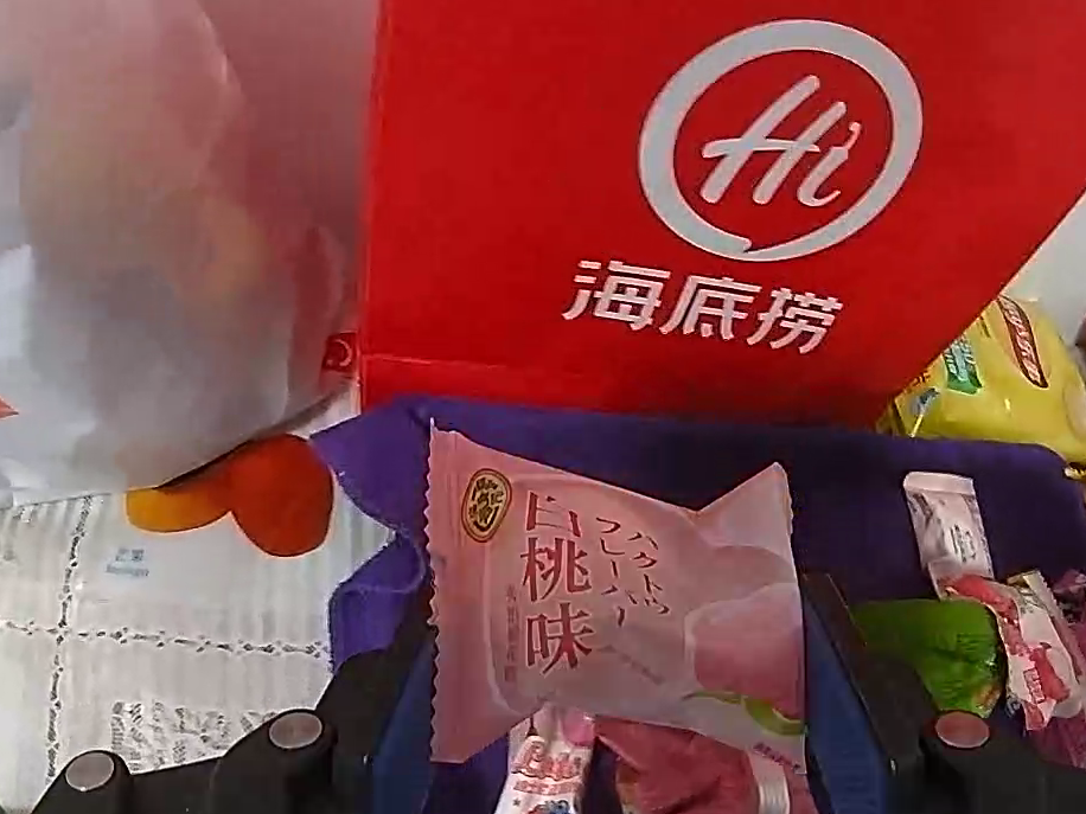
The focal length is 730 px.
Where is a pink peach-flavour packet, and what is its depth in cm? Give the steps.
Location: (582, 594)
Opposite edges: (433, 594), (799, 604)
Apparent size = √((799 - 433)² + (604 - 594)²) = 366 px
True size ≈ 5.4 cm
Depth = focal length · true size / apparent size = 730 · 5.4 / 366 = 10.8 cm
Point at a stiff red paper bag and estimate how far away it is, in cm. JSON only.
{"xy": [760, 37], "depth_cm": 16.3}
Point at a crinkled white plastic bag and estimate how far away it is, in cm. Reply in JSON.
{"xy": [17, 219], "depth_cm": 11.2}
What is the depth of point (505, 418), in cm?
25.8
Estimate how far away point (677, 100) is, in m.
0.18
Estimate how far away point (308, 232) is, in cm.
24.1
